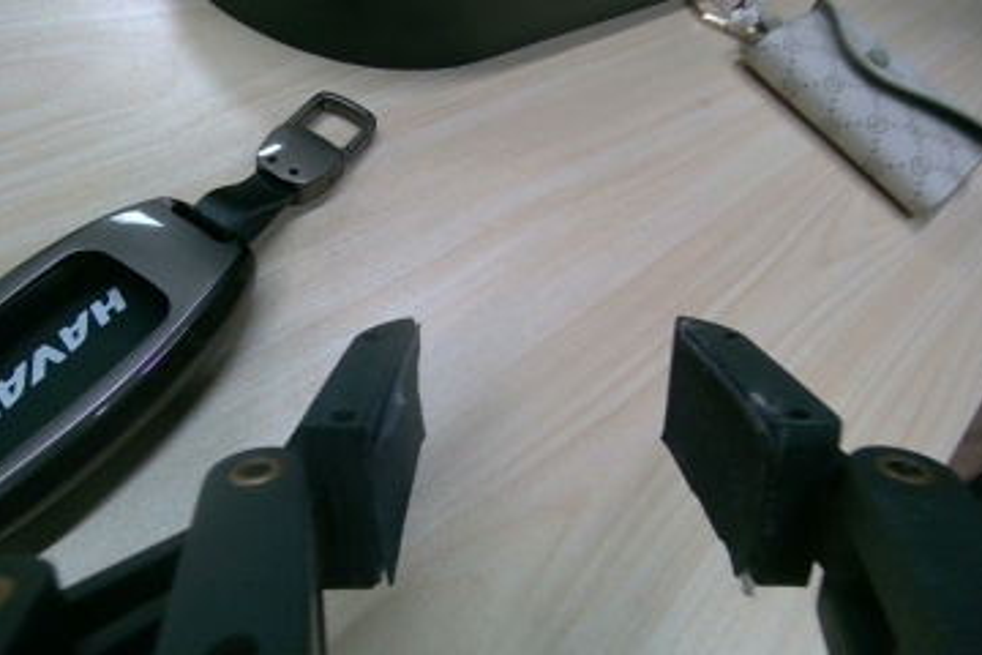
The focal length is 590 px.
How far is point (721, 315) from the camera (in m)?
0.190
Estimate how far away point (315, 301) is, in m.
0.152
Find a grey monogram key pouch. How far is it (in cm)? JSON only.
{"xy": [912, 140], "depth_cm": 23.9}
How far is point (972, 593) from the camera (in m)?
0.050
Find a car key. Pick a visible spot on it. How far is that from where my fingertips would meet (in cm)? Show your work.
Where the fingertips would meet: pixel (542, 361), depth: about 11.2 cm
Car key: pixel (53, 364), depth: about 11.7 cm
Forward = object depth - fingertip depth = 11.7 - 11.2 = 0.5 cm
Right of the fingertips: about -9.7 cm
Down from the fingertips: about 0.1 cm
Total distance = sqrt(forward^2 + right^2 + down^2) = sqrt(0.5^2 + (-9.7)^2 + 0.1^2) = 9.7 cm
